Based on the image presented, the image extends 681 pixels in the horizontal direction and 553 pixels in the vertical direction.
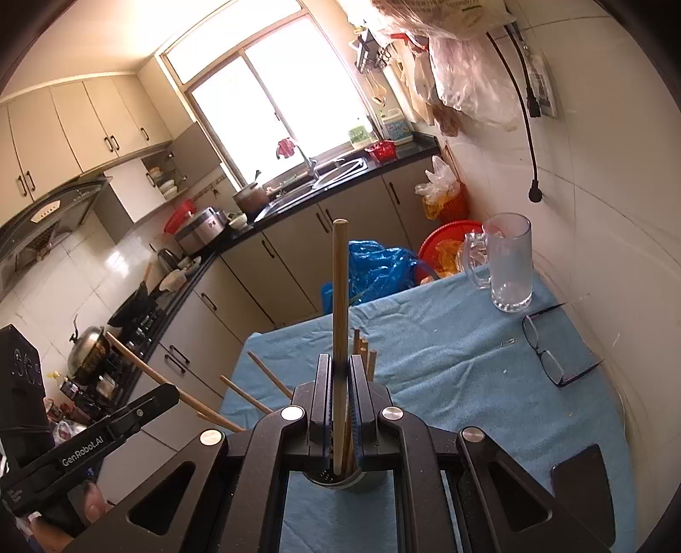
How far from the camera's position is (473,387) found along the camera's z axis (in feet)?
1.046

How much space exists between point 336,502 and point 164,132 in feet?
7.565

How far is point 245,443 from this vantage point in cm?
6.9

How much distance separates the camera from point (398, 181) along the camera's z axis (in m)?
1.212

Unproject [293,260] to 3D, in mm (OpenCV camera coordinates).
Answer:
(-254, -198, 1543)

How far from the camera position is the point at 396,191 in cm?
124.7

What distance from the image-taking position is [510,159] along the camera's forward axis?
1.624ft

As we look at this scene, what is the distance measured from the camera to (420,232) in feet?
4.497

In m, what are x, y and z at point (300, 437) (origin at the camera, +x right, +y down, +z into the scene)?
(-0.011, 0.045, 0.073)

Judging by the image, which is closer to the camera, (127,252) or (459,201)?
(459,201)

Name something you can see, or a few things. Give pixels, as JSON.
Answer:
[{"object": "glass mug", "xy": [509, 264]}, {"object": "dark phone", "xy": [582, 480]}, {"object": "chopstick holder", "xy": [336, 478]}, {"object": "paler chopstick", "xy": [339, 297]}]

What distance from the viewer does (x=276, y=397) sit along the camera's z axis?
1.557ft

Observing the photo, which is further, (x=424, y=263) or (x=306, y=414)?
(x=424, y=263)

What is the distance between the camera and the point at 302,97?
143.6 cm

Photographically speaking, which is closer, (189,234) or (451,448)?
(451,448)

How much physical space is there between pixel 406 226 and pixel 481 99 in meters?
1.010

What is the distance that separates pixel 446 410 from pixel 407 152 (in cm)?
126.6

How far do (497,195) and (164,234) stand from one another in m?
2.127
